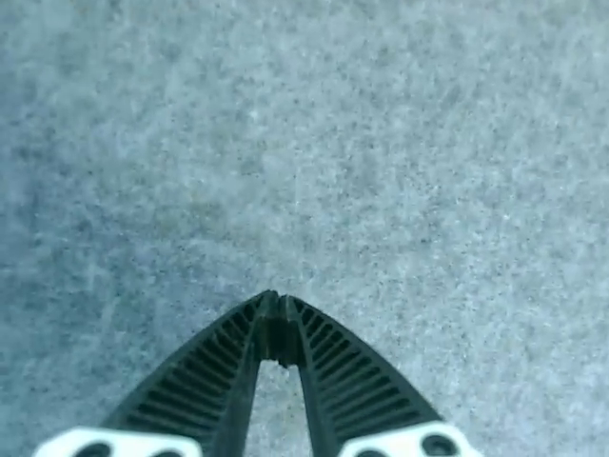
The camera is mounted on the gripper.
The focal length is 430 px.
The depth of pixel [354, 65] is 0.158 m.
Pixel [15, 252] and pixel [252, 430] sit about 0.091 m from each other.
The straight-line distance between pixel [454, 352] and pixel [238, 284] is 0.077 m.
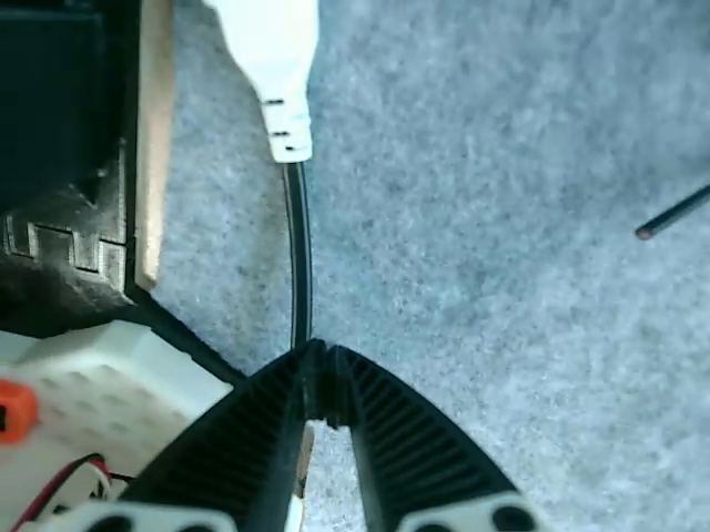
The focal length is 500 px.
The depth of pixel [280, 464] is 0.093 m.
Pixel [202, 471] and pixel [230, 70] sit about 0.094 m from each other.
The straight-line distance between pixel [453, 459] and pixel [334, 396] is 0.037 m.
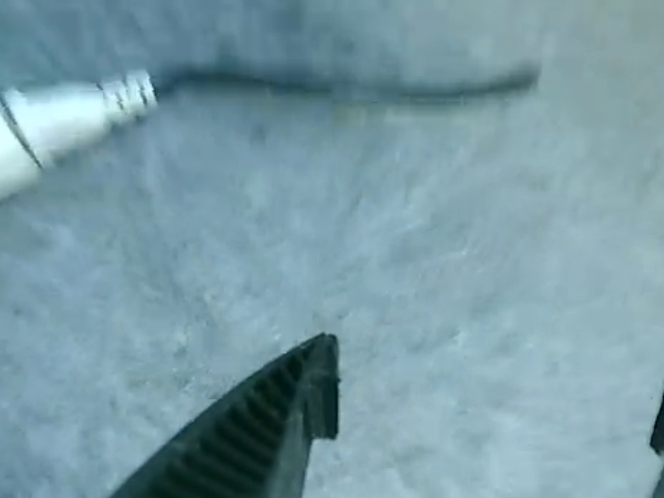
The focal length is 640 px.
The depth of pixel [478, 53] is 0.228 m.
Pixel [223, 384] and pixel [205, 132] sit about 0.082 m from each other.
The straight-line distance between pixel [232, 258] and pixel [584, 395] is 0.133 m.
